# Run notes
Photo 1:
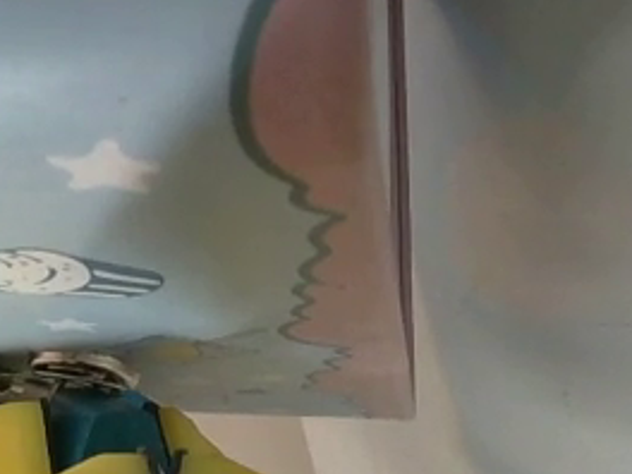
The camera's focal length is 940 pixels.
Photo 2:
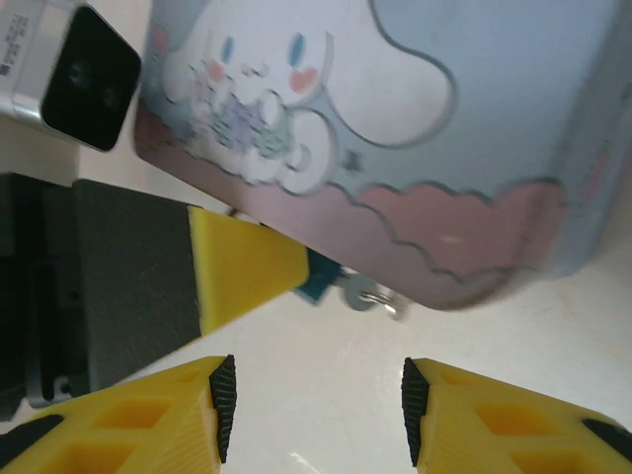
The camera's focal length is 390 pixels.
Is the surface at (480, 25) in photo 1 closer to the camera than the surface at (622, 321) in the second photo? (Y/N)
N
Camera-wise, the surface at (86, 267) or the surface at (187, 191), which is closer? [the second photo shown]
the surface at (86, 267)
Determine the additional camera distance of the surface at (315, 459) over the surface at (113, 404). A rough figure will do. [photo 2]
14 centimetres
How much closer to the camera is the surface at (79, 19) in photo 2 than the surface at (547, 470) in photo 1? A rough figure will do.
12 centimetres
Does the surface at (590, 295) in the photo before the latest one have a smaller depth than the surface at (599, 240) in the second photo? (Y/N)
N
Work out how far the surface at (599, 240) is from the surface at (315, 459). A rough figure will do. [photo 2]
17 centimetres
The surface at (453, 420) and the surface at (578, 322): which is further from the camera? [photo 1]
the surface at (453, 420)
